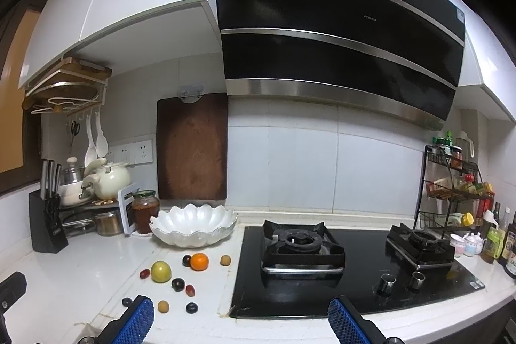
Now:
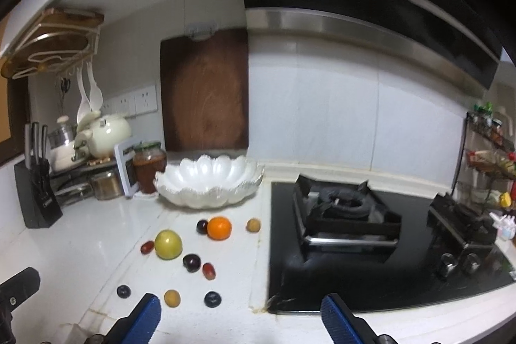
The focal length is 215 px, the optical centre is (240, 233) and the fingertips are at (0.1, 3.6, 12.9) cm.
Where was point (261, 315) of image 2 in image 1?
[225, 318]
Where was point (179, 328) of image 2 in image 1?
[166, 325]
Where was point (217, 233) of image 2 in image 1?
[198, 265]
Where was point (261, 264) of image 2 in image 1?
[229, 286]
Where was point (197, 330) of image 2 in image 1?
[179, 326]
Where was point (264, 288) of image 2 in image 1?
[229, 301]
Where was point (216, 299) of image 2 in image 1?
[194, 307]
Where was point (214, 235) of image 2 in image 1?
[195, 266]
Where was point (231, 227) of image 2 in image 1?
[208, 261]
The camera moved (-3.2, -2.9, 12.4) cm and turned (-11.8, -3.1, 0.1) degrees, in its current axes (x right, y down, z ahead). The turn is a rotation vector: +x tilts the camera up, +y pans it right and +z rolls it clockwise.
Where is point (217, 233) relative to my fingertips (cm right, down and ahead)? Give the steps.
Match in image 1: (198, 265)
Lens distortion: too large to triangulate
Depth by eye ≈ 37.6 cm
Right of the camera = (x - centre x) · depth / focal length = (217 - 240) · 37.6 / 215 = -4.0 cm
Down from the camera = (y - centre y) · depth / focal length = (233 - 233) · 37.6 / 215 = 0.0 cm
Offset = (right, down, depth) - fingertips = (-4.0, 0.0, 37.6) - (0.1, 3.6, 12.9) = (-4.1, -3.6, 24.7) cm
If I closed now, would that point be between the fingertips? no
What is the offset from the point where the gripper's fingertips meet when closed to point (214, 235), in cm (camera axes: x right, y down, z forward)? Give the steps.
Match in image 1: (195, 266)
Lens distortion: too large to triangulate
Depth by eye ≈ 37.9 cm
Right of the camera = (x - centre x) · depth / focal length = (214 - 240) · 37.9 / 215 = -4.6 cm
Down from the camera = (y - centre y) · depth / focal length = (235 - 233) · 37.9 / 215 = 0.4 cm
Offset = (right, down, depth) - fingertips = (-4.6, 0.4, 37.9) - (0.1, 3.6, 12.9) = (-4.7, -3.2, 25.0) cm
If I closed now, would that point be between the fingertips? no
